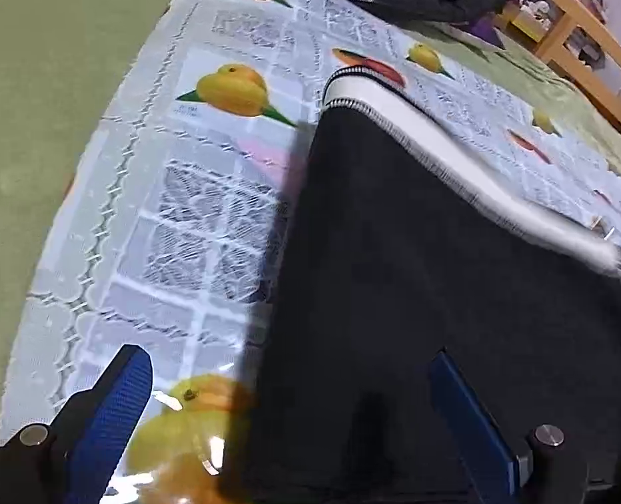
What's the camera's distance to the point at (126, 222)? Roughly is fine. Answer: Around 0.18m
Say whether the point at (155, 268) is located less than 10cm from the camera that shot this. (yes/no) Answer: No
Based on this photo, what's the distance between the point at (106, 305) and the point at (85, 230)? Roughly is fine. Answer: Around 0.04m
